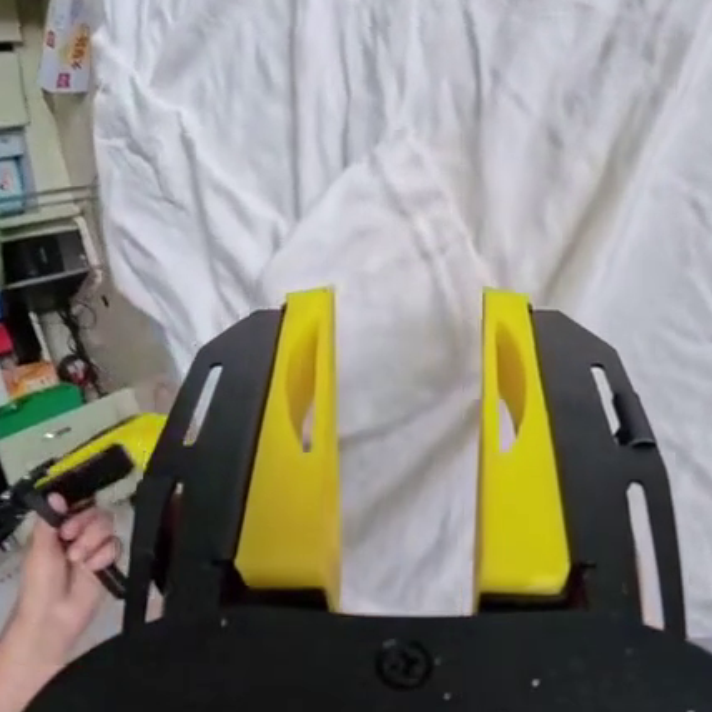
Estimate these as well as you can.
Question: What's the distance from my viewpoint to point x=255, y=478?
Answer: 7.7 cm

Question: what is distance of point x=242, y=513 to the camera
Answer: 7.3 cm

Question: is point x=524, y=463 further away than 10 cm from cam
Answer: no

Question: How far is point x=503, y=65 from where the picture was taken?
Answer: 18.1 cm

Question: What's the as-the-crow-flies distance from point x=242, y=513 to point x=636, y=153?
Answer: 19.4 cm

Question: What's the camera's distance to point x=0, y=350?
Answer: 199.6 cm

